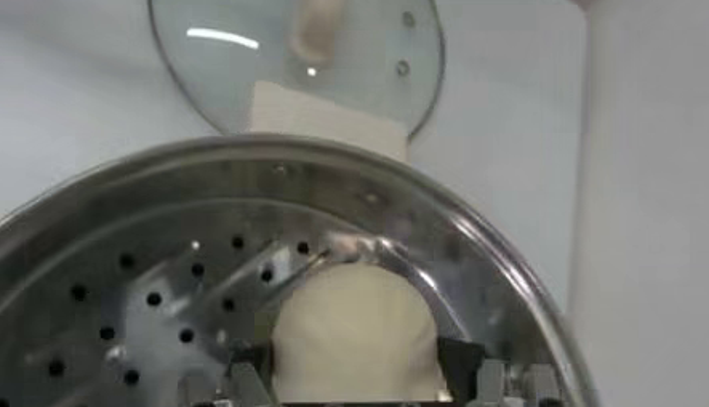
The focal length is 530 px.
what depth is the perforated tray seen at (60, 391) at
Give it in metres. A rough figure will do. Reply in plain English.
The depth is 0.22 meters.
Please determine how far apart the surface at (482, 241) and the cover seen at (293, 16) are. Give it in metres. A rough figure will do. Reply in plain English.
Roughly 0.34 meters.
